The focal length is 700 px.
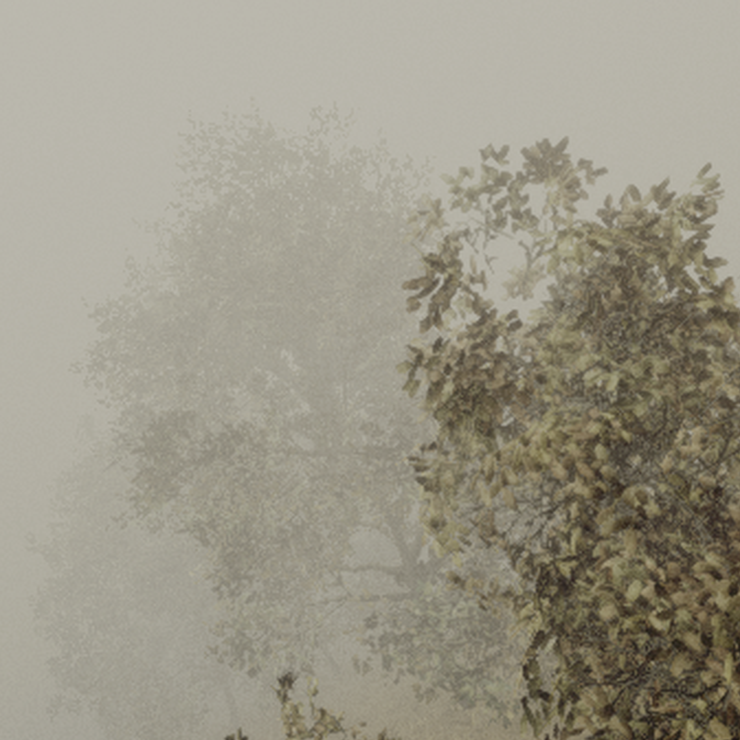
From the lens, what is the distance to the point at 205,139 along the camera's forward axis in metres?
19.6

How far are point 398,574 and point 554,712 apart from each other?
12742mm

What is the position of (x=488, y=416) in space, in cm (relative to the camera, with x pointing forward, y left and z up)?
(566, -90, -33)

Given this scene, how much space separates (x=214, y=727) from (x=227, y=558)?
94.0 ft

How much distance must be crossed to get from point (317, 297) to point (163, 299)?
16.3 feet

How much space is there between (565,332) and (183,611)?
1240 inches

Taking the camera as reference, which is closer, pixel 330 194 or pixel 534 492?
pixel 534 492

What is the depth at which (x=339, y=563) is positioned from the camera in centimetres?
2238

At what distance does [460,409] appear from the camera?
5.62 metres

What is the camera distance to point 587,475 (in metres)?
5.31

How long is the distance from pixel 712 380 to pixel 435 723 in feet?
53.9

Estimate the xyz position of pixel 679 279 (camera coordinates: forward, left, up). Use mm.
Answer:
(5626, -2389, 731)

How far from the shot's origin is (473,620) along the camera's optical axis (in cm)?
1589

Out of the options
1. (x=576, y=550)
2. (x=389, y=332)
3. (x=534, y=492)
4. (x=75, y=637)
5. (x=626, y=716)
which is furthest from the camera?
(x=75, y=637)

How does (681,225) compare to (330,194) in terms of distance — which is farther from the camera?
(330,194)

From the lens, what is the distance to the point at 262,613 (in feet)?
62.8

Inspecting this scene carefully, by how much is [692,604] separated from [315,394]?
53.5 feet

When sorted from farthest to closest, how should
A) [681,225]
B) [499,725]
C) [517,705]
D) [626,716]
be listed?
[499,725]
[517,705]
[626,716]
[681,225]

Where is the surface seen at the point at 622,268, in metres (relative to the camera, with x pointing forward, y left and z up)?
(5.71, -1.99, 0.83)

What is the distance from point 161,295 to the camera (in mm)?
22612

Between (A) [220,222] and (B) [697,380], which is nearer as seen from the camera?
(B) [697,380]

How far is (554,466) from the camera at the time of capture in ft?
17.7
